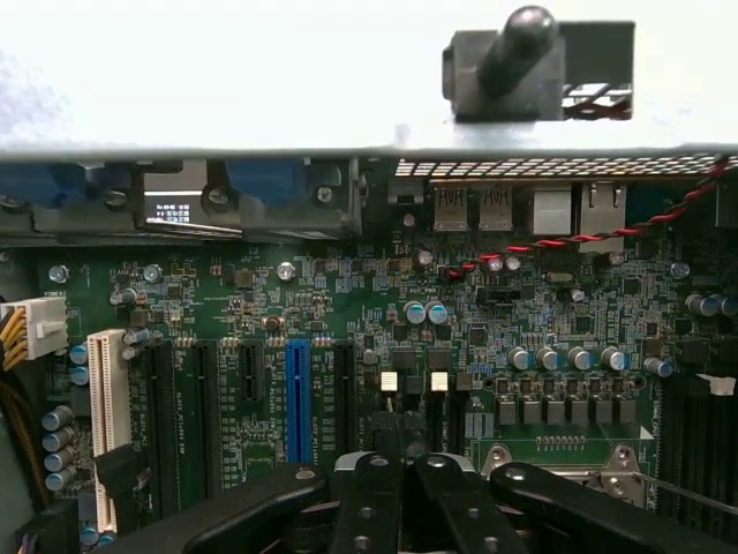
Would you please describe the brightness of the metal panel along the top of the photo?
Very bright and overexposed
For this image, determine the depth of the motherboard @ (347, 313).
7.9in
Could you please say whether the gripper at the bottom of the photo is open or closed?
The gripper looks closed, or very nearly so.
Give me the range from the camera to pixel (472, 284).
7.8in
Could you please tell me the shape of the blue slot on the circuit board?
Long, narrow rectangle
Find the depth of pixel (107, 434).
7.5in
